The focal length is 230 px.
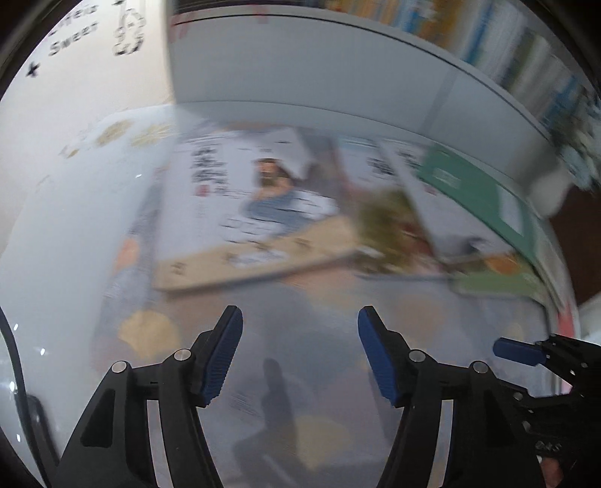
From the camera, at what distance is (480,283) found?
199 mm

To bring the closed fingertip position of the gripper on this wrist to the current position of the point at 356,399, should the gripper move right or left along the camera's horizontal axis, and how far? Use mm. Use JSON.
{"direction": "right", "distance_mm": 43}

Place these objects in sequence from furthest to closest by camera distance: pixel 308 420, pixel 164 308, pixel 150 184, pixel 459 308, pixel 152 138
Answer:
1. pixel 152 138
2. pixel 150 184
3. pixel 459 308
4. pixel 164 308
5. pixel 308 420

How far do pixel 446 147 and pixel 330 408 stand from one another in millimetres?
495

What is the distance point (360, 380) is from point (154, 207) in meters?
0.251

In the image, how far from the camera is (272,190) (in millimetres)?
228

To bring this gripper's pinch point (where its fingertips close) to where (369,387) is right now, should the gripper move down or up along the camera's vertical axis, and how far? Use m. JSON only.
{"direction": "down", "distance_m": 0.069}

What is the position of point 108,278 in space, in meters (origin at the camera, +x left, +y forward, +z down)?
(0.176, 0.161, 0.027)

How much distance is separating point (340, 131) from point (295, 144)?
0.086 meters

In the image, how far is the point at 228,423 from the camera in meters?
0.121

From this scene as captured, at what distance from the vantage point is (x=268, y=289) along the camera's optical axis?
0.177 meters

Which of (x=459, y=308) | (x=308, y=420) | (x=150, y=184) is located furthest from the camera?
(x=150, y=184)

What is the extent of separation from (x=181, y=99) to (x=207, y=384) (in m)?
0.485

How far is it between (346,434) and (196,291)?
15.9cm

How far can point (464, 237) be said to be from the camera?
0.231 metres

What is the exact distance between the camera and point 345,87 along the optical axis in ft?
1.050

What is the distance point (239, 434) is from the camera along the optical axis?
11.8cm

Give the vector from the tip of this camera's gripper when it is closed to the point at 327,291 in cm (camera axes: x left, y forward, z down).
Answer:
(-2.4, 5.1, -0.2)

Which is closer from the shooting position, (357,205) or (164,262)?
(164,262)

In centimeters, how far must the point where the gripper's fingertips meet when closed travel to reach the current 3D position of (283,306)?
4.3

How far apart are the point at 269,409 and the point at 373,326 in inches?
3.90

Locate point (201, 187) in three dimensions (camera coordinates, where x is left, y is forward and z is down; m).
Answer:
(0.102, 0.225, -0.066)

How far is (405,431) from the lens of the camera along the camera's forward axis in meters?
0.042

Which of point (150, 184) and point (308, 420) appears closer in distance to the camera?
point (308, 420)

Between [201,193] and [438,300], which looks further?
[201,193]

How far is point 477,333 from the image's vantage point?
0.170 meters

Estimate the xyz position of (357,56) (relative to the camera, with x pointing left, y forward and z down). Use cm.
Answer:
(-9.6, 26.4, -30.9)
